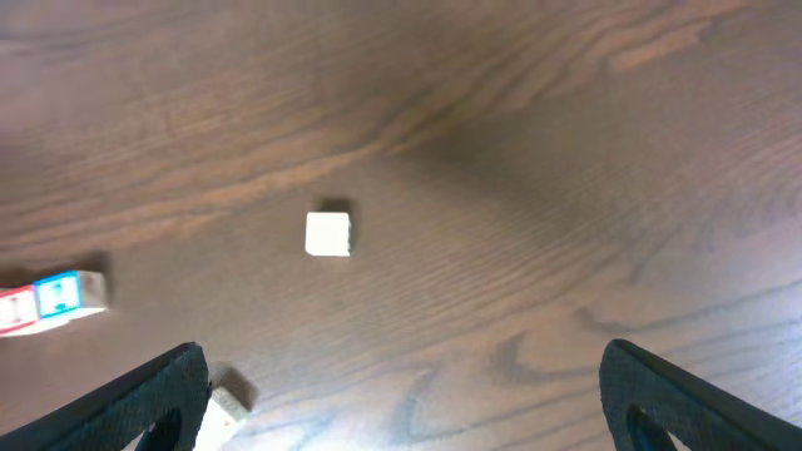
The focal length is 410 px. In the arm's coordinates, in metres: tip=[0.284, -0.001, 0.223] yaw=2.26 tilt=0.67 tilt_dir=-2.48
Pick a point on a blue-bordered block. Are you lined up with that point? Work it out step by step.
Blue-bordered block: pixel (70, 293)
Spot straight below the gripper: (391, 337)
Gap right in the image ≈ -0.235 m
Gap up in the image ≈ 0.028 m
Image right, in the arm's axes = (cos(yaw), sin(yaw)) = (cos(2.26), sin(2.26)) = (-0.636, 0.772)
Image up, in the arm's axes = (-sin(yaw), cos(yaw)) = (-0.772, -0.636)
Move = gap right × image right + gap up × image up = -0.235 × (-0.636, 0.772) + 0.028 × (-0.772, -0.636) = (0.128, -0.199) m
Target = tip + move = (0.284, -0.001) + (0.128, -0.199) = (0.412, -0.200) m
Length of the move = √(0.128² + (-0.199)²) = 0.237 m
Lined up (within 0.02 m)? 0.237 ≥ 0.02, so no
